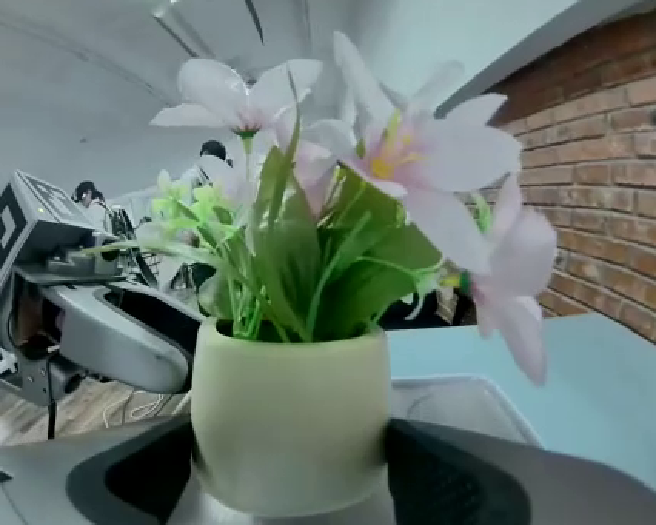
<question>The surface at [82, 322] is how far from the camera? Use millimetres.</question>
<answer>73mm</answer>
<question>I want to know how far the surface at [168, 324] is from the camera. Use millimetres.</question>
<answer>149mm</answer>
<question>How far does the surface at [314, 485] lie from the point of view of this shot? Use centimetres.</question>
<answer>5.2cm</answer>
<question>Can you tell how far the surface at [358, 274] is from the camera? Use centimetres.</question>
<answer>7.5cm</answer>
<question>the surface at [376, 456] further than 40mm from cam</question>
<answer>yes</answer>
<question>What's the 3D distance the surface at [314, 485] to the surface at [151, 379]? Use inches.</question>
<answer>3.4in</answer>
